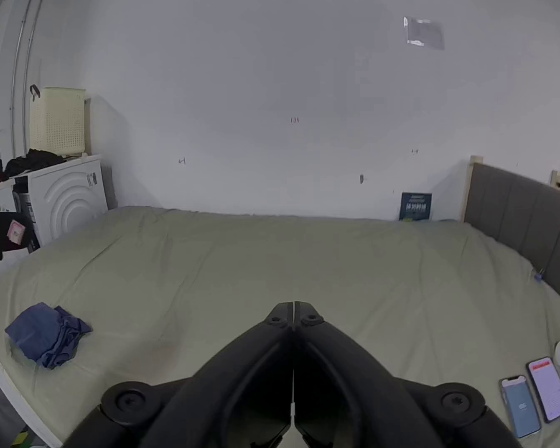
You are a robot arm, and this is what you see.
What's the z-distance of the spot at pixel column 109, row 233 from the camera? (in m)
~0.920 m

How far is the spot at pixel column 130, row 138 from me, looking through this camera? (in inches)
~49.7 in

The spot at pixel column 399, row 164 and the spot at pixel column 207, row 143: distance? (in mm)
~1008 mm

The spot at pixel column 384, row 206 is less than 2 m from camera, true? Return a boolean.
true

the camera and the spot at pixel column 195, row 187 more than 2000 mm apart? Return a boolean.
false

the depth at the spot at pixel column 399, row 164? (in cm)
~106.3 cm

